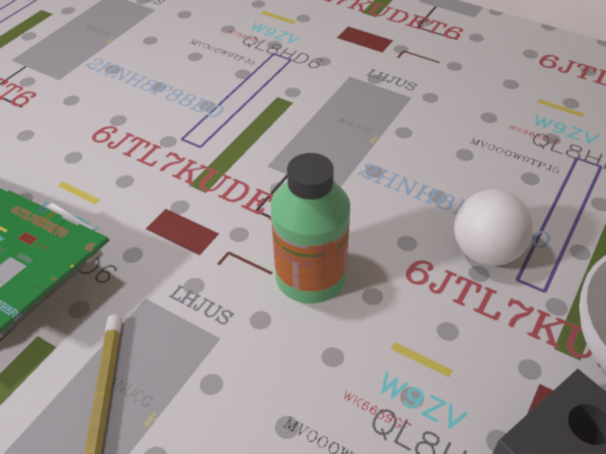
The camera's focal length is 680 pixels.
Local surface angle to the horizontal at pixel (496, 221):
35°
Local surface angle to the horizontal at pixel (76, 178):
0°
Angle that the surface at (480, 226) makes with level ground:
50°
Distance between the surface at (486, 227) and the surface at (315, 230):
12.9 cm
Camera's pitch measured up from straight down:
42°
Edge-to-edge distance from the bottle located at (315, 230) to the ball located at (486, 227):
8.3 cm
